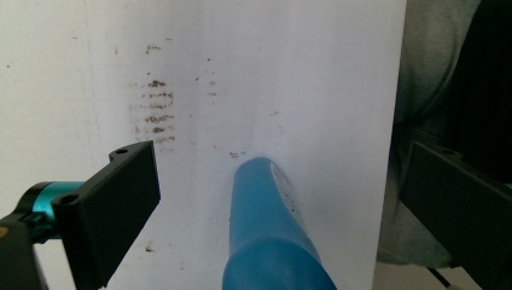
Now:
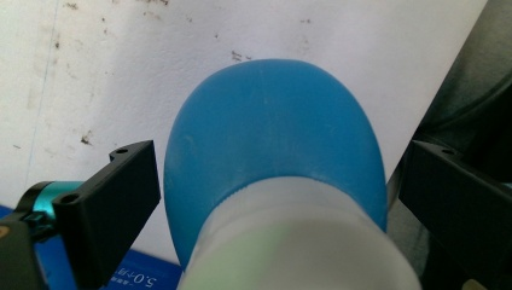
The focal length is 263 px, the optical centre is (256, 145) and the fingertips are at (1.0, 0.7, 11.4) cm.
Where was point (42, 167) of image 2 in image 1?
[124, 278]
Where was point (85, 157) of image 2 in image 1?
[152, 261]
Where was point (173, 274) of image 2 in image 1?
out of view
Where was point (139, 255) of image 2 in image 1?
out of view
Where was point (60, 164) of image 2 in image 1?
[136, 272]
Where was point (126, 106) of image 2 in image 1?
[170, 215]
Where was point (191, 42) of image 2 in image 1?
[199, 158]
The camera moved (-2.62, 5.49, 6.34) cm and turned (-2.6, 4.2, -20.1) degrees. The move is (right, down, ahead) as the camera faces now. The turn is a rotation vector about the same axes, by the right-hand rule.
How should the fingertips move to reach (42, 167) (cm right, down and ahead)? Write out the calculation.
Same point in image 1: (124, 278)
Lens distortion: small
With the camera's turn undone = (124, 278) rotated by (2.6, -4.2, 20.1) degrees = (64, 211)
Shift in y = 211 - 167 = 44 px
Pixels from centre = 211 - 145 = 66 px
Depth = (focal length × move down - pixels from centre × move ahead) / shift = (263 × 5.49 - 66 × 6.34) / 44 = (1443.87 - 418.44) / 44 = 1025.43 / 44 = 23.3 cm
Right of the camera = (x - centre x) × depth / focal length = (42 - 256) × 23.3 / 263 = -19.0 cm
Down from the camera = (y - centre y) × depth / focal length = (167 - 145) × 23.3 / 263 = 1.9 cm
Offset = (right, down, depth) - fingertips = (-19.0, 1.9, 23.3) - (1.0, 0.7, 11.4) = (-20.0, 1.2, 11.9) cm
Between the fingers? no
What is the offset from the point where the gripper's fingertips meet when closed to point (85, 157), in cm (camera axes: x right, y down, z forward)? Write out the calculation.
Same point in image 1: (152, 261)
Lens distortion: small
With the camera's turn undone = (152, 261) rotated by (2.6, -4.2, 20.1) degrees = (98, 205)
Shift in y = 205 - 157 = 48 px
Pixels from centre = 205 - 145 = 60 px
Depth = (focal length × move down - pixels from centre × move ahead) / shift = (263 × 5.49 - 60 × 6.34) / 48 = (1443.87 - 380.4) / 48 = 1063.47 / 48 = 22.2 cm
Right of the camera ≈ -14.6 cm
Down from the camera ≈ 1.1 cm
Offset = (right, down, depth) - fingertips = (-14.6, 1.1, 22.2) - (1.0, 0.7, 11.4) = (-15.6, 0.4, 10.8) cm
Between the fingers? no
